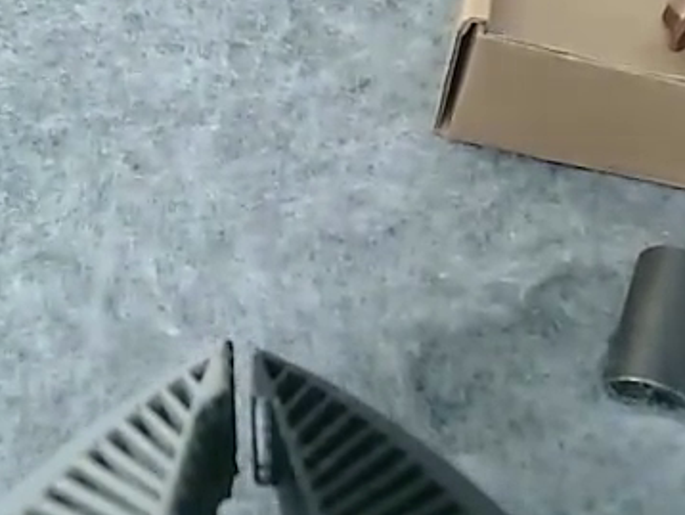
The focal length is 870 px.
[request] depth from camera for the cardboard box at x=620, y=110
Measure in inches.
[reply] 7.3 in
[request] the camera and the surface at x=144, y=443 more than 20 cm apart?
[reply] no
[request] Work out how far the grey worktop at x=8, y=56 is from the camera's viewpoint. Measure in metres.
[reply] 0.213 m
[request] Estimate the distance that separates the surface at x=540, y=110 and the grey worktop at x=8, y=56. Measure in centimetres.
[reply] 13.0 cm
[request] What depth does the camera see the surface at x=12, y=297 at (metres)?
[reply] 0.186 m
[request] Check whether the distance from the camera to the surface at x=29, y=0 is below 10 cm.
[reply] no
